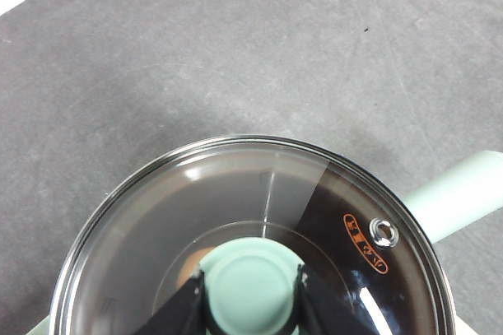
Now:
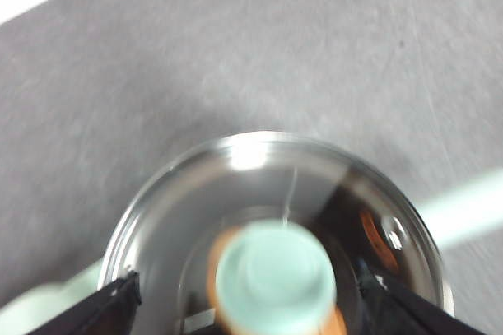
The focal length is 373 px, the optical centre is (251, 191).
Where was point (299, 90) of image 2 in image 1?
[266, 88]
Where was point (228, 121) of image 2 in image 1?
[195, 129]
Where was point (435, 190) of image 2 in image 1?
[418, 177]
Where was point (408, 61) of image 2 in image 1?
[375, 46]
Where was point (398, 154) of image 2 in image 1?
[376, 144]
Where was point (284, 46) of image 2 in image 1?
[246, 44]
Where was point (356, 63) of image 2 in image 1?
[323, 55]
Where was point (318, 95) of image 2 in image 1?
[286, 92]
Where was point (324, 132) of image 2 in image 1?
[297, 130]
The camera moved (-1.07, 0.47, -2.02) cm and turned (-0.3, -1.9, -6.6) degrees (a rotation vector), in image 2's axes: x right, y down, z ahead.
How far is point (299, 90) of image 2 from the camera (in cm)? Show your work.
Same point in image 1: (266, 88)
Lens distortion: small
Without the rotation = (266, 88) rotated by (0.3, 1.9, 6.6) degrees = (290, 89)
Disparity in x = 290 - 299 = -9 px, too small to triangulate
Estimated depth ≈ 38.1 cm
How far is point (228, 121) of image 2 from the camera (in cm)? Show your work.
Same point in image 1: (195, 129)
Lens distortion: small
Without the rotation = (195, 129) rotated by (0.3, 1.9, 6.6) degrees = (215, 122)
Disparity in x = 215 - 228 = -13 px
Pixels from centre = 215 - 251 = -36 px
Depth = (focal length * move right - pixels from centre * move ahead) / disparity = (373 * (-1.07) - (-36) * (-2.02)) / (-13) = (-399.11 - 72.72) / (-13) = -471.83 / (-13) = 36.3 cm
